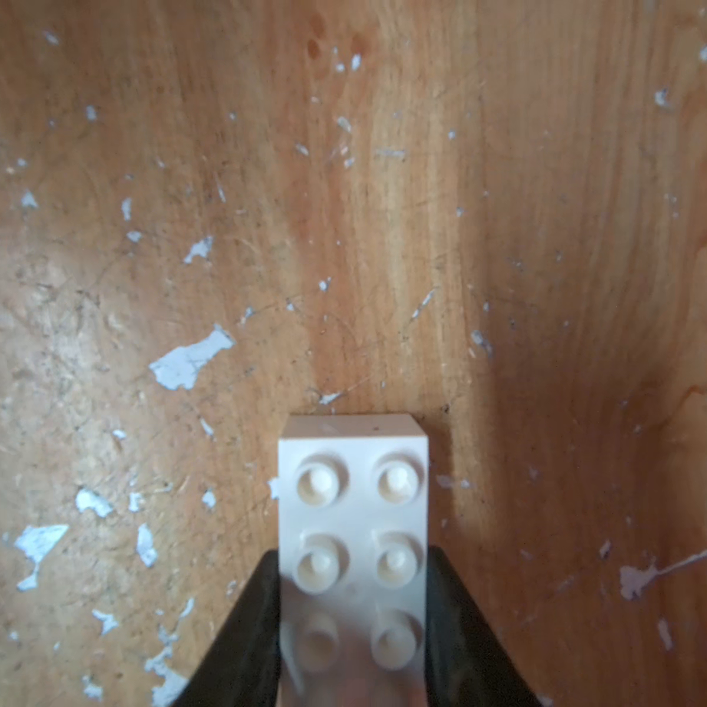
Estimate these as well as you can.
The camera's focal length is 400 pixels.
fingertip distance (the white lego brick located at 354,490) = 0.025 m
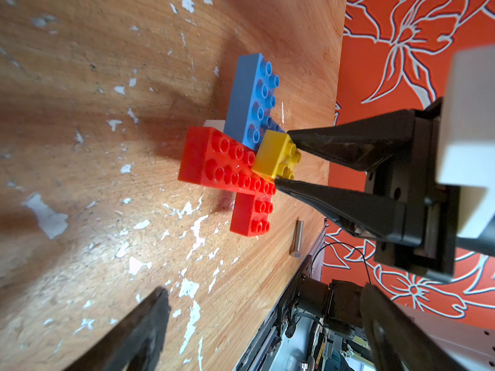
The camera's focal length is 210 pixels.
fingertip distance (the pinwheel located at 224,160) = 0.073 m
